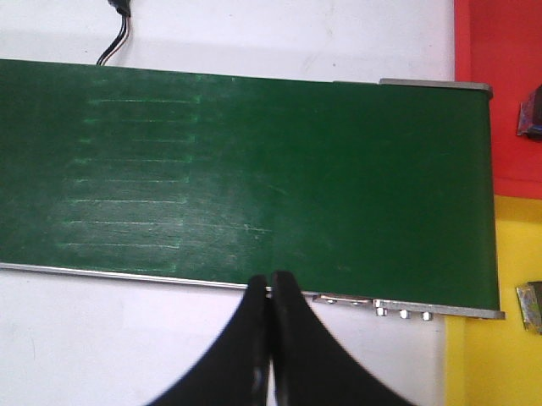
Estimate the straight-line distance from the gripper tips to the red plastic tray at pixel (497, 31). approx. 0.382 m
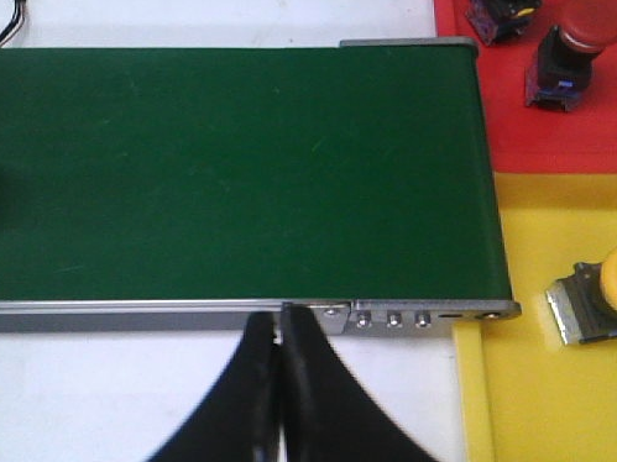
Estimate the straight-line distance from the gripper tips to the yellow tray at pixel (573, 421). approx. 0.278 m
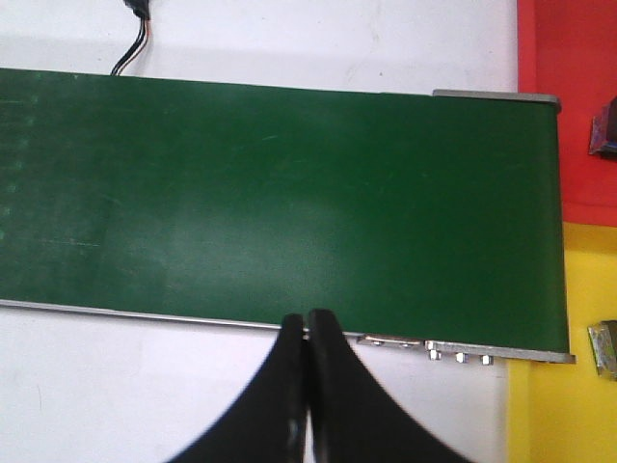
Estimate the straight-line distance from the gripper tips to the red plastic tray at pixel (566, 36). approx. 0.383 m
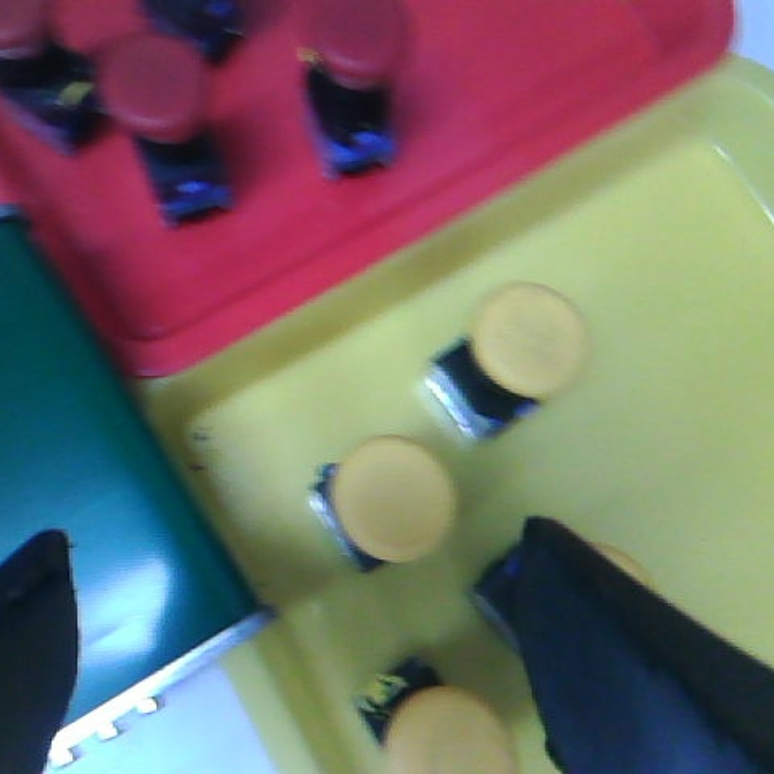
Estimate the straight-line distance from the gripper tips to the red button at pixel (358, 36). approx. 0.217 m
